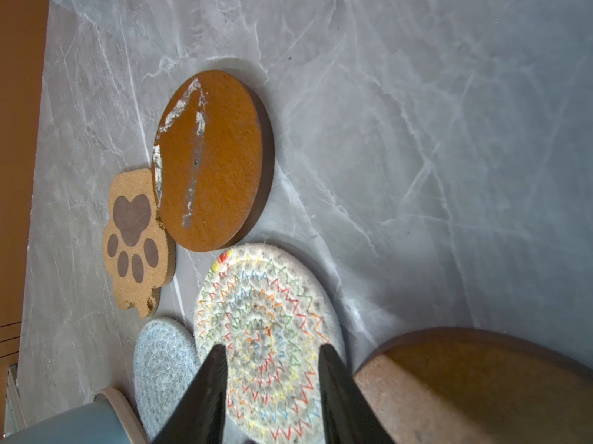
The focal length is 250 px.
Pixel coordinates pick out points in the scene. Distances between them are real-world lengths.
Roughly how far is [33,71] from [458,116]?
0.636 meters

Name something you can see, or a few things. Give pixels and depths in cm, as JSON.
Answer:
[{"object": "white woven round coaster", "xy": [264, 300], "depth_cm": 13.8}]

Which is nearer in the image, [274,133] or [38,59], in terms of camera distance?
[274,133]

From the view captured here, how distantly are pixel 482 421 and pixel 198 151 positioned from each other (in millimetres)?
177

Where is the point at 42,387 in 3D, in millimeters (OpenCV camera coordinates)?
(-416, 253, 382)

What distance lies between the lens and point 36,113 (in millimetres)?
406

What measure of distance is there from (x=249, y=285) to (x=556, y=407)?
12.2 centimetres

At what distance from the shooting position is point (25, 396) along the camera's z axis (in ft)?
1.427

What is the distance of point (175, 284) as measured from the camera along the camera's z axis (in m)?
0.191

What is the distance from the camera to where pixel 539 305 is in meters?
0.090

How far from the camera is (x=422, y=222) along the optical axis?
106 millimetres

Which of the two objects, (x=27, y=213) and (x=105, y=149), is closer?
(x=105, y=149)

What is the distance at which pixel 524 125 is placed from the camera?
9.0cm

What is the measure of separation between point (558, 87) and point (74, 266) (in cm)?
43.8

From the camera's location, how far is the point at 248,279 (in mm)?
144

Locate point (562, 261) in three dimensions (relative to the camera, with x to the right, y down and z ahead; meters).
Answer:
(0.084, 0.012, 0.087)

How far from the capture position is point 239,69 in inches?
6.01

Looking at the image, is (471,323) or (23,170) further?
(23,170)
